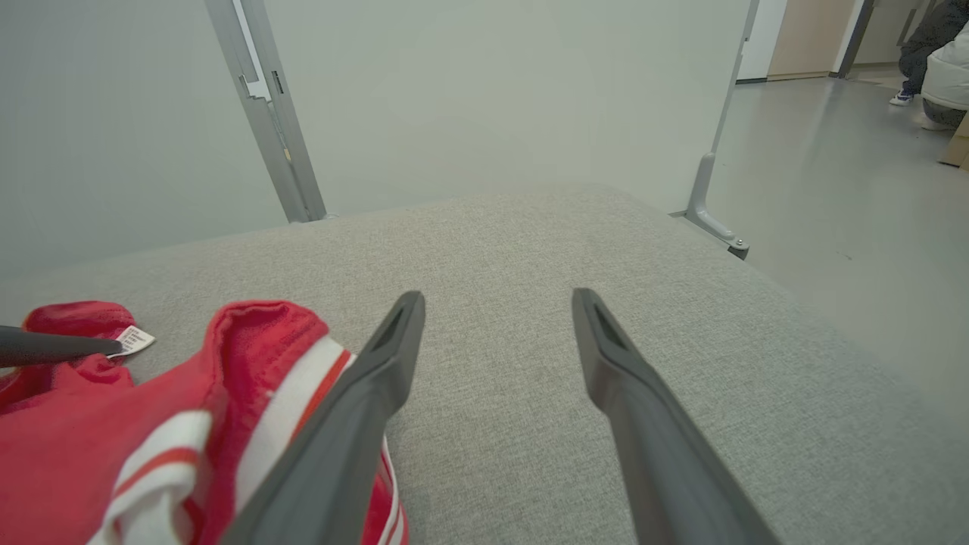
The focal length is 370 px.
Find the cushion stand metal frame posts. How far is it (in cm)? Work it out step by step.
Pixel: (265, 113)
Edge pixels: (246, 115), (292, 99)
Size in the image = √((292 − 246)² + (115 − 99)²) = 49 px
Real size ≈ 8.1 cm
Depth = focal length × real size / size in the image = 370 × 8.1 / 49 = 61.2 cm
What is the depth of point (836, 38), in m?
3.219
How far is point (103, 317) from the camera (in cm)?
26.2
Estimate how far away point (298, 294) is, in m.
0.308
